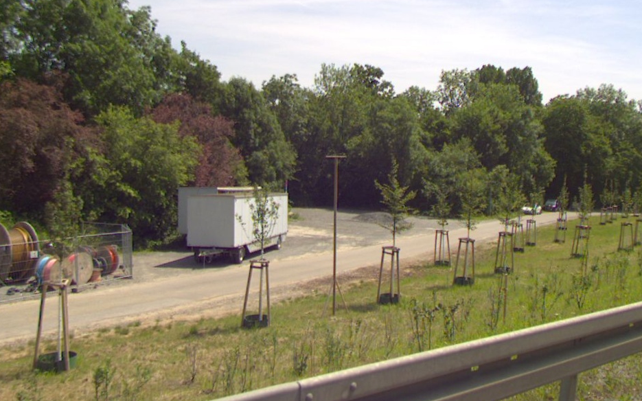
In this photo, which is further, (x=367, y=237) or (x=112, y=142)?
(x=367, y=237)

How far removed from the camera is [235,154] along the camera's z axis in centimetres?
5396

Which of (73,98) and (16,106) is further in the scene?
(73,98)

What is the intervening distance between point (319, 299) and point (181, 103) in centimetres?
3099

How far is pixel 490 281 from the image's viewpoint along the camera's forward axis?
1089 inches

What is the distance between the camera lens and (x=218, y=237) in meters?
32.6

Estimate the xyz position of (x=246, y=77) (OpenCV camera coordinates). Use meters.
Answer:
(-7.17, -11.29, 64.85)

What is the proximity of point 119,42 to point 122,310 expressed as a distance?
27704 mm

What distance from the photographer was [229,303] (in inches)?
942

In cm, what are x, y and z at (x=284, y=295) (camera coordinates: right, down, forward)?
(-141, 350, 2609)

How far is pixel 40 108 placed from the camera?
36.7 m

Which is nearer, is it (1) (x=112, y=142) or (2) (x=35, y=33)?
(1) (x=112, y=142)

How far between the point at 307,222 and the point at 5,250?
36.8 metres

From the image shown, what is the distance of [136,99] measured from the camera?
4524 cm

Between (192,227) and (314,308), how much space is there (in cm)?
1309

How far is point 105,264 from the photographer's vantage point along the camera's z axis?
2866 cm

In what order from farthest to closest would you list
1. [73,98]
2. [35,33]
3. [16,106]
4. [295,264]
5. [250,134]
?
1. [250,134]
2. [35,33]
3. [73,98]
4. [16,106]
5. [295,264]

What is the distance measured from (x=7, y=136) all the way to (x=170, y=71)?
2981 cm

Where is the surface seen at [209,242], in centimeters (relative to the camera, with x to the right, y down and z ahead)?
(-538, 195, 3266)

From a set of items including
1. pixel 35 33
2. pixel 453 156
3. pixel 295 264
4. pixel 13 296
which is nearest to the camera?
pixel 13 296

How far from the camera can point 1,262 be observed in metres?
25.4

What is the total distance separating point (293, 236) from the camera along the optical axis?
4906 cm

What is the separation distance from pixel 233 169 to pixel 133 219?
20212 mm
